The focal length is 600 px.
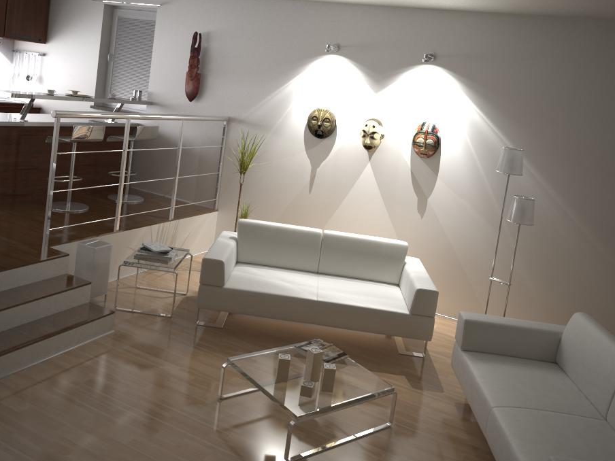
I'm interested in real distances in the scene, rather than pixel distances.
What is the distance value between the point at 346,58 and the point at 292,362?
10.4 feet

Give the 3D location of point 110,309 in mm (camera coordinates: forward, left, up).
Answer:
(4811, 1547, -606)

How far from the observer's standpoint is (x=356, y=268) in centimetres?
510

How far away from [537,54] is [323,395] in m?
3.40

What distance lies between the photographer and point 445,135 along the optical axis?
5.43 m

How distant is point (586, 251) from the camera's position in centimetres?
507

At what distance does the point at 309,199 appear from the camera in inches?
242

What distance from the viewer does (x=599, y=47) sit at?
475 centimetres

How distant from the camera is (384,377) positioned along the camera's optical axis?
4357 mm

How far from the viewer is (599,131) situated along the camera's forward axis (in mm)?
4866

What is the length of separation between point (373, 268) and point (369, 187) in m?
1.04

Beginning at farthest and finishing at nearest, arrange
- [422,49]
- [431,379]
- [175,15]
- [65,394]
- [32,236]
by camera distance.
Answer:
1. [175,15]
2. [422,49]
3. [32,236]
4. [431,379]
5. [65,394]

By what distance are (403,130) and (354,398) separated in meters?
2.89

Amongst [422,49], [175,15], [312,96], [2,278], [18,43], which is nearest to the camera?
[2,278]

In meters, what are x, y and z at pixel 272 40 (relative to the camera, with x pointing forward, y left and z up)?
(6.05, 0.37, 1.99)

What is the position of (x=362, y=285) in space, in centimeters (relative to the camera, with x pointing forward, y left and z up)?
(495, -44, -43)

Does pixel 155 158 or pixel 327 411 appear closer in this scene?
pixel 327 411

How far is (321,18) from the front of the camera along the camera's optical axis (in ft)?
18.9

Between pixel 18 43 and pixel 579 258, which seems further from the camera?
pixel 18 43

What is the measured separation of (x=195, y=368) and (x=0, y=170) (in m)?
2.96

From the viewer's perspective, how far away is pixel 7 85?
310 inches

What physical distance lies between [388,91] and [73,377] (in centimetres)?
361
